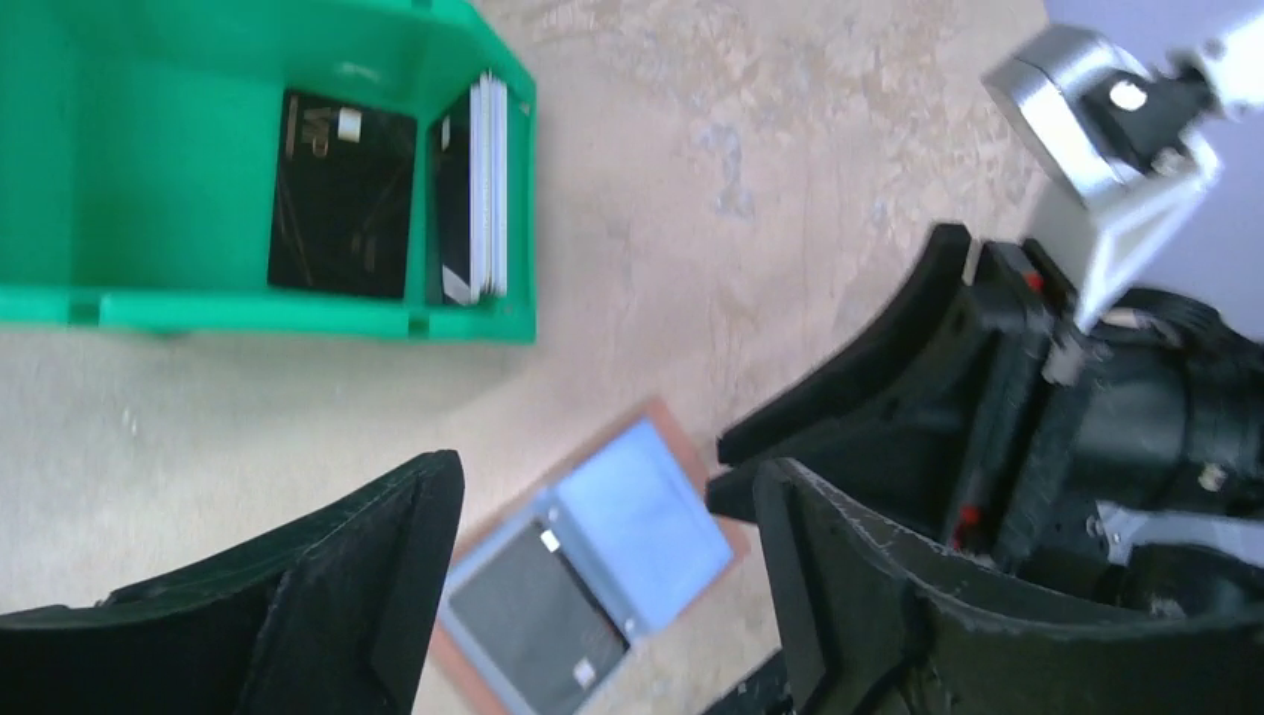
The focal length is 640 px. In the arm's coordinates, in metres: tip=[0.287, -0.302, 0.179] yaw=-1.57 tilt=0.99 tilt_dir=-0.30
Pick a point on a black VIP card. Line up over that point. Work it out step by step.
Black VIP card: pixel (349, 142)
Spot straight below the gripper: (475, 443)
Gap right in the image ≈ -0.059 m
Gap up in the image ≈ 0.132 m
Image right, in the arm's axes = (cos(yaw), sin(yaw)) = (cos(-1.57), sin(-1.57)) = (0.001, -1.000)
Image up, in the arm's axes = (-sin(yaw), cos(yaw)) = (1.000, 0.001)
Move = gap right * image right + gap up * image up = -0.059 * (0.001, -1.000) + 0.132 * (1.000, 0.001) = (0.132, 0.059) m
New position = tip + move = (0.287, -0.302) + (0.132, 0.059) = (0.419, -0.243) m
Distance to move = sqrt(0.132^2 + 0.059^2) = 0.145 m
Lined up before the move (within 0.02 m)? 0.145 >= 0.02, so no
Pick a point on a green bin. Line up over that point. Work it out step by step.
Green bin: pixel (142, 81)
Spot straight below the gripper: (475, 443)
Gap right in the image ≈ -0.134 m
Gap up in the image ≈ 0.142 m
Image right, in the arm's axes = (cos(yaw), sin(yaw)) = (cos(-1.57), sin(-1.57)) = (0.001, -1.000)
Image up, in the arm's axes = (-sin(yaw), cos(yaw)) = (1.000, 0.001)
Move = gap right * image right + gap up * image up = -0.134 * (0.001, -1.000) + 0.142 * (1.000, 0.001) = (0.142, 0.134) m
New position = tip + move = (0.287, -0.302) + (0.142, 0.134) = (0.429, -0.168) m
Distance to move = sqrt(0.142^2 + 0.134^2) = 0.195 m
Lined up before the move (within 0.02 m)? 0.195 >= 0.02, so no
